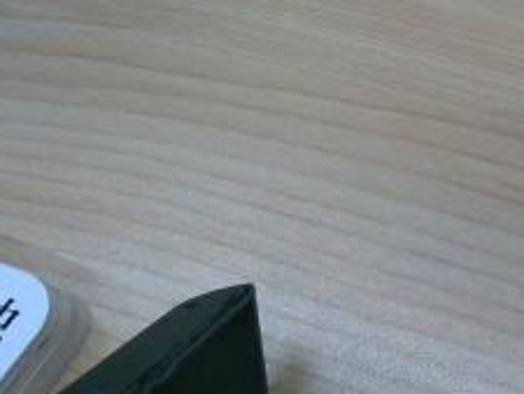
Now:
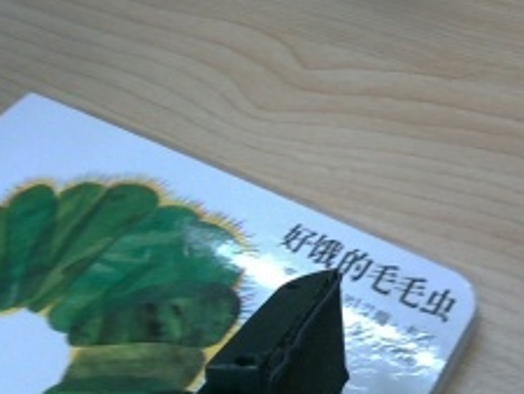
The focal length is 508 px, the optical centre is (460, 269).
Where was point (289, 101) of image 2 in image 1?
out of view
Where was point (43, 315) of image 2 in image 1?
out of view
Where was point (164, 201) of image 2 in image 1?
out of view
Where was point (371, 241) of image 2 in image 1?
out of view
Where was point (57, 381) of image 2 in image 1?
out of view
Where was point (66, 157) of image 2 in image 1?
out of view
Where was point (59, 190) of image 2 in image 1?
out of view
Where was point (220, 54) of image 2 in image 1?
out of view
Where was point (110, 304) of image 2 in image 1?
out of view
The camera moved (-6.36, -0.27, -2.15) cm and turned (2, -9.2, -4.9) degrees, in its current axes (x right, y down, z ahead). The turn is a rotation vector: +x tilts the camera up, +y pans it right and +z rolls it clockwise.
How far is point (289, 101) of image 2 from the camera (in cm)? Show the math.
Same point in image 1: out of view, so can't triangulate
Depth by eye ≈ 18.2 cm
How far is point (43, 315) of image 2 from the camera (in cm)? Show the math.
Same point in image 1: out of view, so can't triangulate
Depth by eye ≈ 12.9 cm
